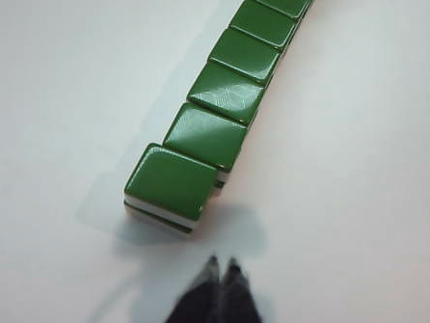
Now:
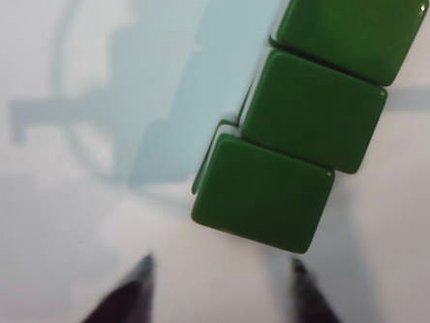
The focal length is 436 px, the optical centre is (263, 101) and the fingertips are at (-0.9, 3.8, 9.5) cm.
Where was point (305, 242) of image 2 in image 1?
[197, 210]
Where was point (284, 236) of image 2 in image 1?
[183, 206]
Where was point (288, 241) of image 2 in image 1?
[185, 210]
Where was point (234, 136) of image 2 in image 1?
[158, 145]
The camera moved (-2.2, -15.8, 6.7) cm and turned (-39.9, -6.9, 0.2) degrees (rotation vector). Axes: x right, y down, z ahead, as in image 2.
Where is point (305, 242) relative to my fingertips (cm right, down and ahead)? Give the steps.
In image 1: (197, 210)
Lens distortion: small
Corrected for the turn = (197, 210) rotated by (39.9, 6.9, -0.2) degrees = (249, -110)
Parallax in y = -110 − 242 = -352 px
Pixels from centre = -110 − 101 = -211 px
Depth = (focal length × move down − pixels from centre × move ahead) / parallax = (436 × (-15.8) − (-211) × 6.7) / (-352) = (-6888.8 − (-1413.7)) / (-352) = -5475.1 / (-352) = 15.6 cm
Right of the camera = (x − centre x) × depth / focal length = (305 − 263) × 15.6 / 436 = 1.5 cm
Down from the camera = (y − centre y) × depth / focal length = (242 − 101) × 15.6 / 436 = 5.0 cm
Offset = (right, down, depth) − fingertips = (1.5, 5.0, 15.6) − (-0.9, 3.8, 9.5) = (2.4, 1.2, 6.1) cm
Between the fingers? no
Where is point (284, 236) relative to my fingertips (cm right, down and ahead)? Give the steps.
In image 1: (183, 206)
Lens distortion: small
Corrected for the turn = (183, 206) rotated by (39.9, 6.9, -0.2) degrees = (234, -114)
Parallax in y = -114 − 236 = -350 px
Pixels from centre = -114 − 101 = -215 px
Depth = (focal length × move down − pixels from centre × move ahead) / parallax = (436 × (-15.8) − (-215) × 6.7) / (-350) = (-6888.8 − (-1440.5)) / (-350) = -5448.3 / (-350) = 15.6 cm
Right of the camera = (x − centre x) × depth / focal length = (284 − 263) × 15.6 / 436 = 0.8 cm
Down from the camera = (y − centre y) × depth / focal length = (236 − 101) × 15.6 / 436 = 4.8 cm
Offset = (right, down, depth) − fingertips = (0.8, 4.8, 15.6) − (-0.9, 3.8, 9.5) = (1.7, 1.0, 6.1) cm
Between the fingers? no
